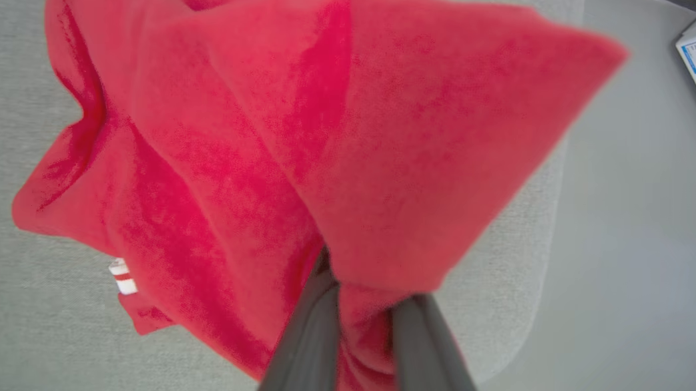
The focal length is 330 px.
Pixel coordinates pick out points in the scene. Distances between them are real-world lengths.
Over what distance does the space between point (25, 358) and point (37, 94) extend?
0.148m

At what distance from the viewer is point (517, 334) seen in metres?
0.236

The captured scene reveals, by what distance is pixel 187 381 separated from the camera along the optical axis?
7.72 inches

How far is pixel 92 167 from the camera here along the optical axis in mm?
142

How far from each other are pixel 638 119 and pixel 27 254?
93.1 centimetres

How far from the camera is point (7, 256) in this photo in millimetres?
172

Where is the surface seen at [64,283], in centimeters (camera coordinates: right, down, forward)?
(-15.7, 4.9, 17.9)

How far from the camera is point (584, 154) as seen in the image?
0.633m

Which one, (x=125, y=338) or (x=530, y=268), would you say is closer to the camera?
(x=125, y=338)

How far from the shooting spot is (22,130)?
0.543 ft

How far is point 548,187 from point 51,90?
30.7 cm

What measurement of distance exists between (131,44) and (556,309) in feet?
2.538

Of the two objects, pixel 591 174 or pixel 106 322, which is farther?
pixel 591 174

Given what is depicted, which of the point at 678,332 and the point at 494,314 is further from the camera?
the point at 678,332

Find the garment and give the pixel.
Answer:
(254, 142)

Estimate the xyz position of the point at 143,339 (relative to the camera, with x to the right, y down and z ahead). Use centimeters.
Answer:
(-12.1, 8.5, 19.0)

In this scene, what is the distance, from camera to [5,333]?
177 mm

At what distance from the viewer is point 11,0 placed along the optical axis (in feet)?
0.521
